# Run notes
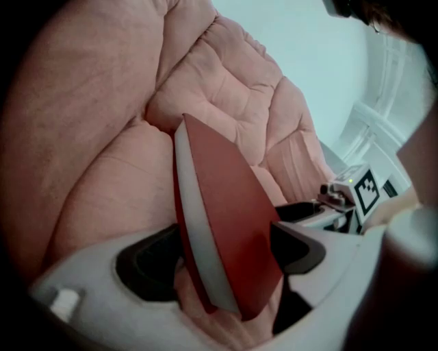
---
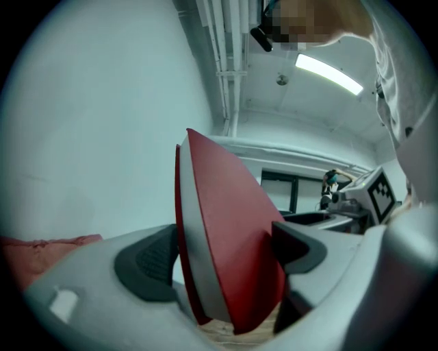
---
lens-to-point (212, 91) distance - 66.8 inches
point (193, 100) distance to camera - 46.1 inches
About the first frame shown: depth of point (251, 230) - 3.6 inches
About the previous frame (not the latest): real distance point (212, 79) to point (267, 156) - 11.4 inches
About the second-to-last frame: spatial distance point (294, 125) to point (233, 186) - 15.0 inches
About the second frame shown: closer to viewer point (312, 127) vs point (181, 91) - point (181, 91)
